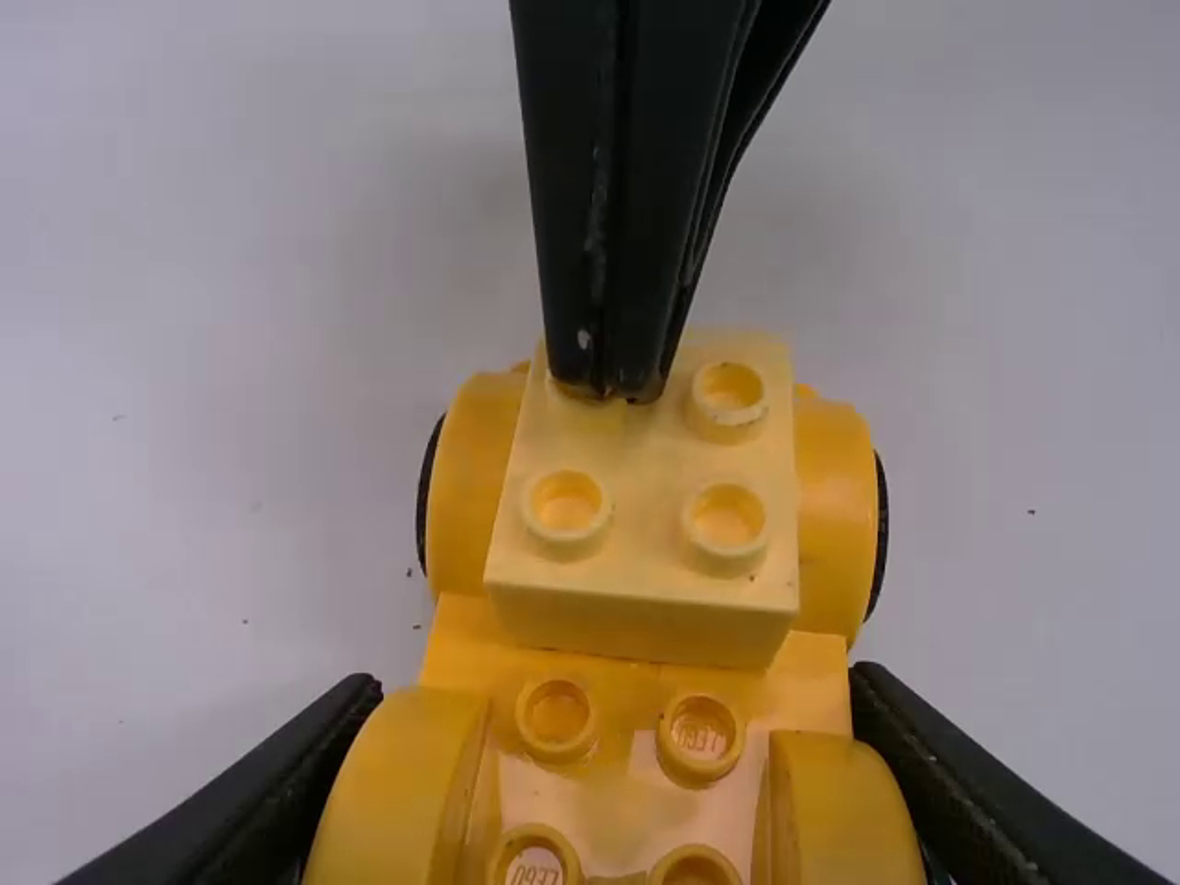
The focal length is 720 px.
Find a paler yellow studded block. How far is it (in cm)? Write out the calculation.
Location: (646, 563)
Opposite edges: (504, 484), (796, 503)
Size in pixels = sqrt((796 - 504)^2 + (503 - 484)^2) = 293 px
Actual size ≈ 3.0 cm
Distance = focal length * actual size / size in pixels = 720 * 3.0 / 293 = 7.4 cm
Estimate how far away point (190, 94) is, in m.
0.197
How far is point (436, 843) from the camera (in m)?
0.063
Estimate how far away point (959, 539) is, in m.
0.118
